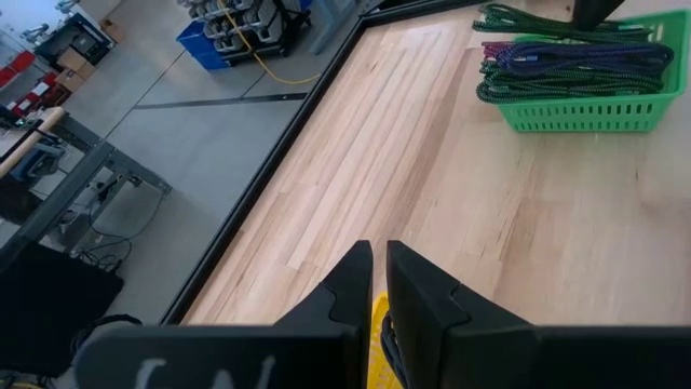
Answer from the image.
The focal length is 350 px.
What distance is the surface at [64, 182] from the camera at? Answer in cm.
215.0
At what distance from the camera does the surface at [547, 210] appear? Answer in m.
0.335
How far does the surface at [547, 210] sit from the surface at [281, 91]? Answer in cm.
262.5
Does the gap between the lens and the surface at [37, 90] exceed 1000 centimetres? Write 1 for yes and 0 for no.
0
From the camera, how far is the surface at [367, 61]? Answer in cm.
65.4
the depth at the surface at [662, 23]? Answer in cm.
33.1
